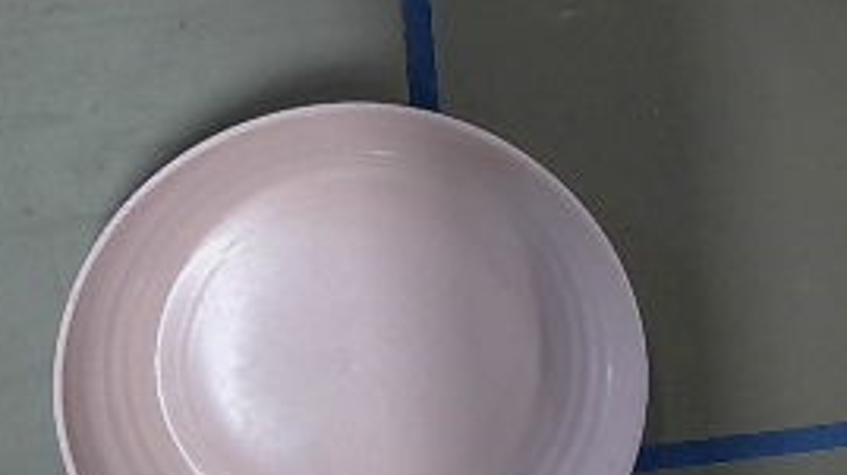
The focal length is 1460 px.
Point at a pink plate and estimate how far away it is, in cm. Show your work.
Location: (351, 382)
Edges: (55, 382), (643, 382)
Span in pixels = 643 − 55 = 588 px
Actual span ≈ 20.5 cm
Distance from the camera = focal length × actual span ÷ span in pixels = 1460 × 20.5 ÷ 588 = 50.9 cm
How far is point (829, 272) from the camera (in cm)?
52.3
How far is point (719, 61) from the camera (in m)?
0.505
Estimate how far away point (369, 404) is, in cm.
52.3
